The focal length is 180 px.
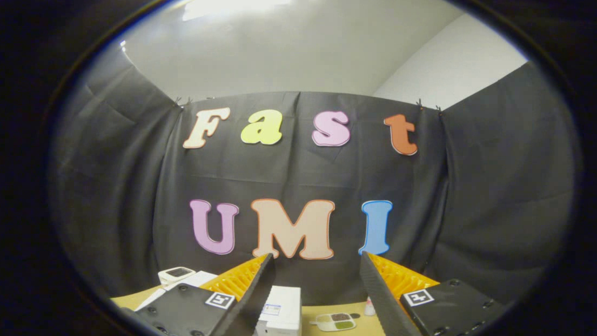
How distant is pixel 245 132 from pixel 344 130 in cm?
52.7

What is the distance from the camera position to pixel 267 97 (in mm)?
965

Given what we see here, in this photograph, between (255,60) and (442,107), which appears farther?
(255,60)

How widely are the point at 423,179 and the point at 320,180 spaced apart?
57.4cm

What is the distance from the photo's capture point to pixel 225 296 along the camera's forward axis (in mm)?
64

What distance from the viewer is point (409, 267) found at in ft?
2.101

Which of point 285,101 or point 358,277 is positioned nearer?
point 358,277

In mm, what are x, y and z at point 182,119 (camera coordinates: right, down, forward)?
(-783, -378, 921)

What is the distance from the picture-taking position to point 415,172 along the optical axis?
0.779 m

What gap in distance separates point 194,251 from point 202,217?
0.215m

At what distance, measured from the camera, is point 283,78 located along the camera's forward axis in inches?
83.20

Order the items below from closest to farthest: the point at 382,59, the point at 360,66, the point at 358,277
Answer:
the point at 358,277 → the point at 382,59 → the point at 360,66

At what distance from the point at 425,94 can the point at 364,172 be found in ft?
3.992

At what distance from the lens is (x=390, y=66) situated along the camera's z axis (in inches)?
63.79

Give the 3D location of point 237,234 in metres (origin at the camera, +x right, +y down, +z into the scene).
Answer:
(-0.292, 0.342, 0.722)

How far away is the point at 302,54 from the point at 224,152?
1729 mm

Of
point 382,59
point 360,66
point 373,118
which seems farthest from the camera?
point 360,66

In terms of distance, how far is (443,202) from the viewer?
69.0 cm

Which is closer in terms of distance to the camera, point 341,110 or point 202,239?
point 202,239

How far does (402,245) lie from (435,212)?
285 millimetres

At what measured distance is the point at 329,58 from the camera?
1.700 metres

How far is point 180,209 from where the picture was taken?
728mm

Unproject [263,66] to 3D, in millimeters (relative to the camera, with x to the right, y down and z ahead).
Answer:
(-492, -1495, 1857)
